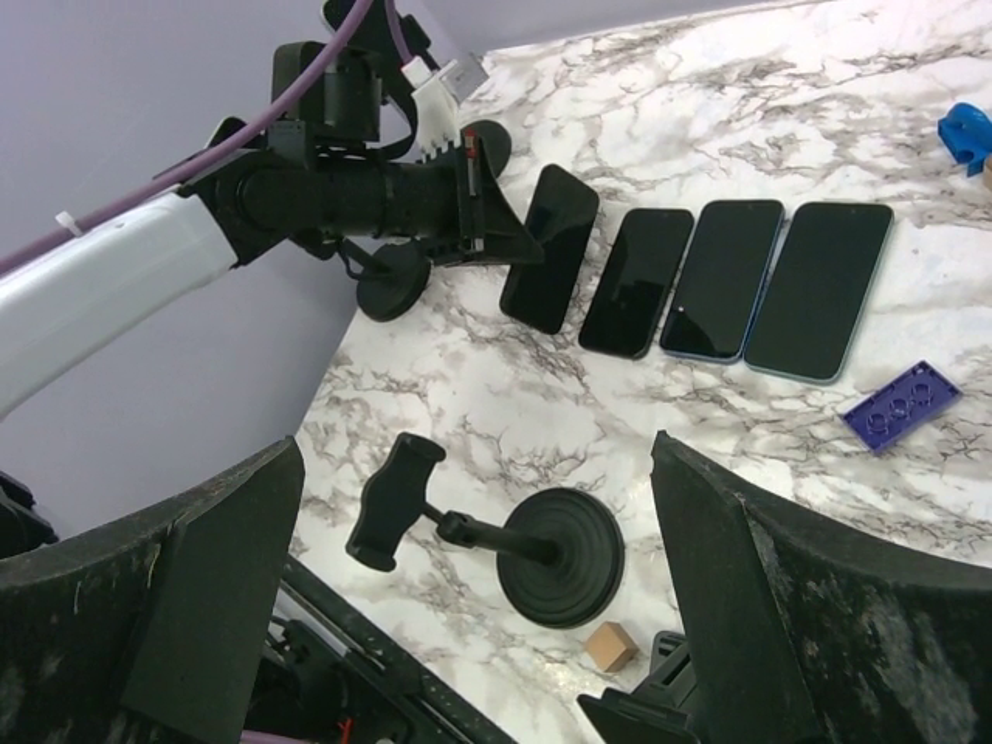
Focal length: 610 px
What's the grasp width for the small wooden cube seen at (x=611, y=647)?
Answer: 0.030 m
Using depth, how far is the phone seen at (x=653, y=239) from the small wooden cube seen at (x=611, y=647)?
Options: 0.719 m | 0.350 m
Answer: 0.350 m
Give me a length estimate for the phone seen at (x=653, y=239).
Options: 0.146 m | 0.067 m
Answer: 0.146 m
I want to know how far the phone seen at (x=653, y=239) is from the camera.
Options: 0.561 m | 1.072 m | 0.293 m
Answer: 0.561 m
